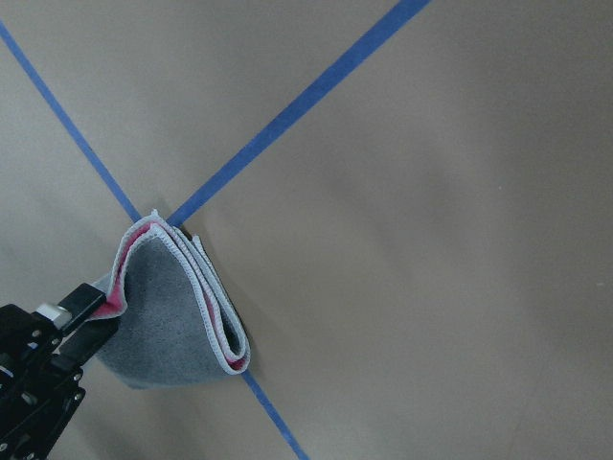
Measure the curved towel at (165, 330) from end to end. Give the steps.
True size ≈ 12.4 cm
Edge pixels: (121, 242), (191, 382)
Size in the image = √((191 - 121)² + (382 - 242)²) = 157 px
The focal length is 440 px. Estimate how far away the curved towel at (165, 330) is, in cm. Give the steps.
Distance from the camera = focal length × true size / size in the image = 440 × 12.4 / 157 = 34.8 cm
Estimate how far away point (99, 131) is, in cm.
33.2
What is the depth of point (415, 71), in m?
0.22
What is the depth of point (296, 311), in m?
0.30
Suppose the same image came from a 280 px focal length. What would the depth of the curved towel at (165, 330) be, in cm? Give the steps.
Distance from the camera = focal length × true size / size in the image = 280 × 12.4 / 157 = 22.1 cm
